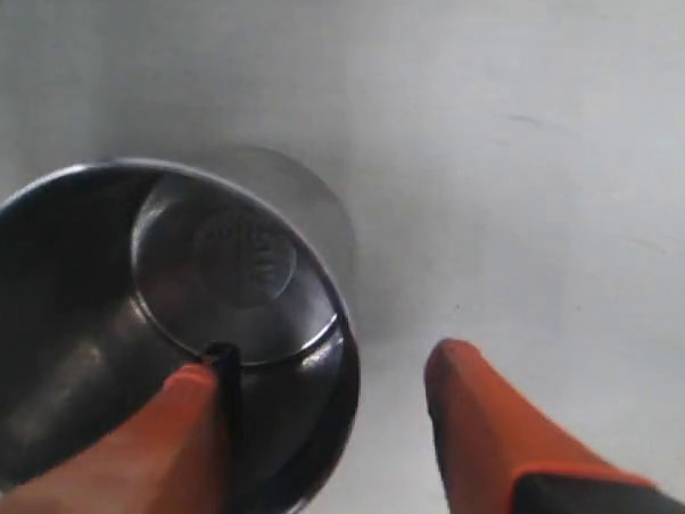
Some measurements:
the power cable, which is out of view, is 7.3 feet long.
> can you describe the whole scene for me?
a dark, shiny metal cup sits on a pale grey surface, seen from above with its open end facing the camera. two orange and black gripper fingers reach in from the bottom, with the cup's rim between them. the picture is a bit blurry.
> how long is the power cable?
7.3 feet
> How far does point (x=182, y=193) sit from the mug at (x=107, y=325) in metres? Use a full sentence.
In the real scene, the mug at (x=107, y=325) and point (x=182, y=193) are separated by 0.05 m, point to point.
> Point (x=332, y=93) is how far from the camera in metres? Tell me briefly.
The distance from the camera to point (x=332, y=93) is 0.18 m.
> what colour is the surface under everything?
it's a pale grey.
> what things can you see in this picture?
a metal cup, two gripper fingers and a pale surface
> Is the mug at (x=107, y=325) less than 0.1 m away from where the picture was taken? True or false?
false
